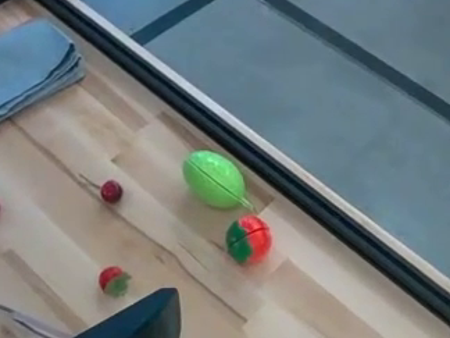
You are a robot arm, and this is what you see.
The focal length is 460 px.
To get the green fruit at <213, 177> sliding toward the small strawberry at <114, 278>, which side of it do I hit, right or left, camera view?

Right

Packing a shelf left to right in the order shown in the photo, does the green fruit at <213, 177> go in after or before the small strawberry at <114, 278>?

After

